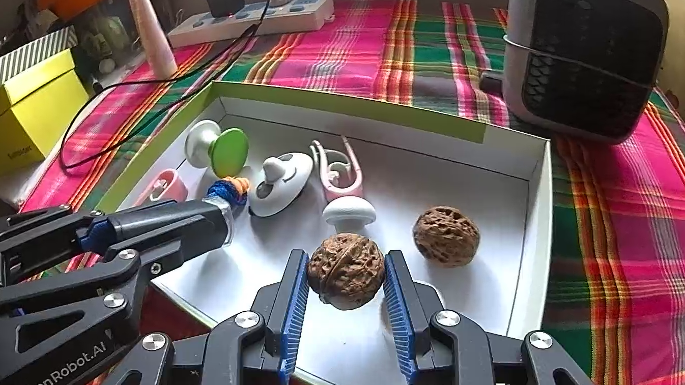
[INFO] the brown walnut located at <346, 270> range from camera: 11 centimeters
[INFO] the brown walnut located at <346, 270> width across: 3 centimeters
